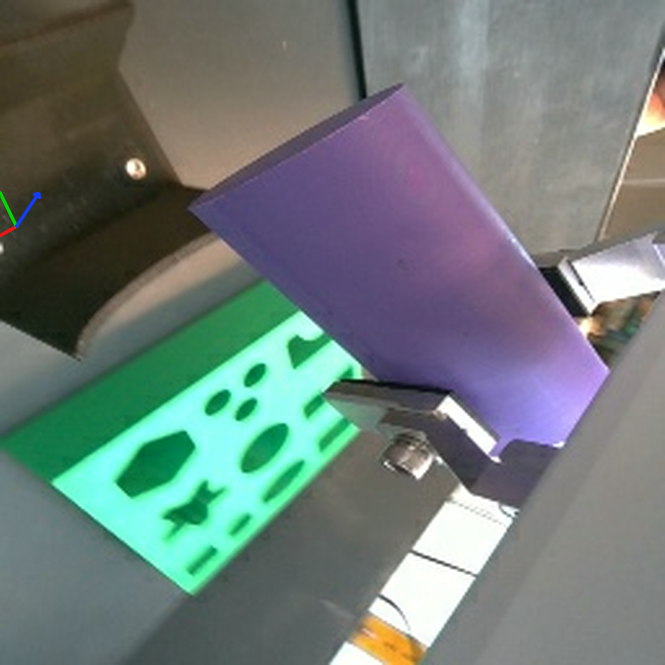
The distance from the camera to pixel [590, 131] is 40.3 centimeters.
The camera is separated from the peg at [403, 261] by 9.8 centimeters.
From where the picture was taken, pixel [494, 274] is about 10.5 centimeters away.
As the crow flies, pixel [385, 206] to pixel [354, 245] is 1.0 centimeters.
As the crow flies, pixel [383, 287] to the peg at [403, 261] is 0.8 centimeters.
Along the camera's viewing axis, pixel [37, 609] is 33.4 centimeters out.
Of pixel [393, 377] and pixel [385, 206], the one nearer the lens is pixel [385, 206].
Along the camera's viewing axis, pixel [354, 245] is 9.5 centimeters out.
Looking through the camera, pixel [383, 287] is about 10.1 centimeters away.
